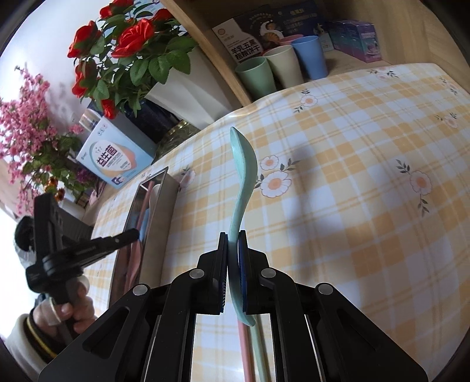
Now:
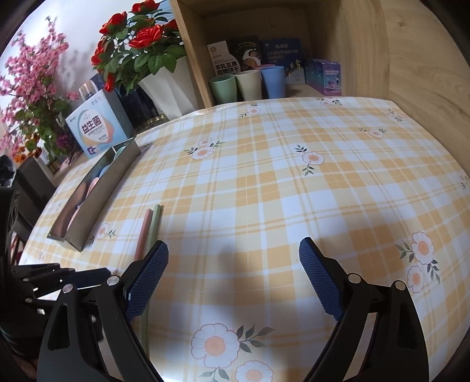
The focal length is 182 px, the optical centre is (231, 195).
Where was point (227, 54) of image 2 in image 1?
[240, 33]
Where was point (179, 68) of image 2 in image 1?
[194, 64]
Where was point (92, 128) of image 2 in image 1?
[109, 159]
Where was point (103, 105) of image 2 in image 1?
[112, 132]
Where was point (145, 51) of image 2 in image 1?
[140, 57]
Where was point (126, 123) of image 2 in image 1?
[145, 141]
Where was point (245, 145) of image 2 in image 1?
[331, 164]
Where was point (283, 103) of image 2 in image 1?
[338, 84]
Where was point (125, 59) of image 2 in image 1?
[117, 75]
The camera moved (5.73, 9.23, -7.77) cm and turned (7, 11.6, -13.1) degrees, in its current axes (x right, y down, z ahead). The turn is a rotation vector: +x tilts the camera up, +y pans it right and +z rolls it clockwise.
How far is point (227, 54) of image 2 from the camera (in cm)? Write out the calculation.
In image 1: (240, 33)
Lens distortion: too large to triangulate
Estimated depth ≈ 47.5 cm
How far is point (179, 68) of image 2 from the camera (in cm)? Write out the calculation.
In image 1: (194, 64)
Lens distortion: too large to triangulate
Estimated depth ≈ 36.3 cm
